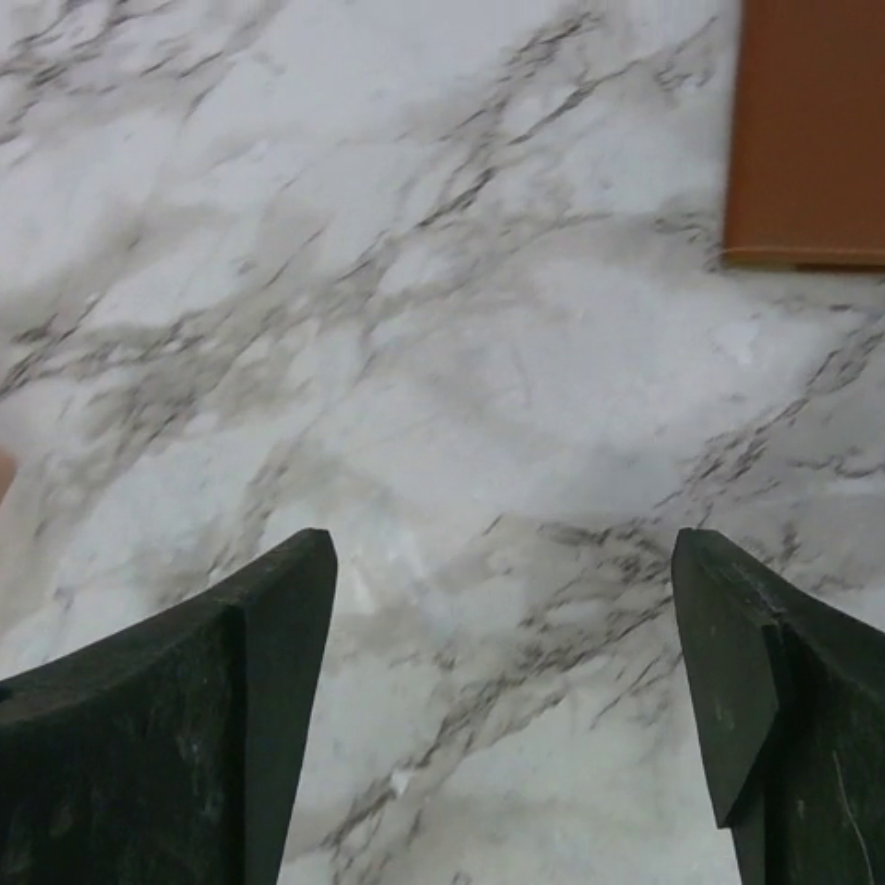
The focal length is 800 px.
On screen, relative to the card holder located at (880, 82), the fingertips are lower.
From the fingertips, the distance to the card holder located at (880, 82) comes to 18 cm.
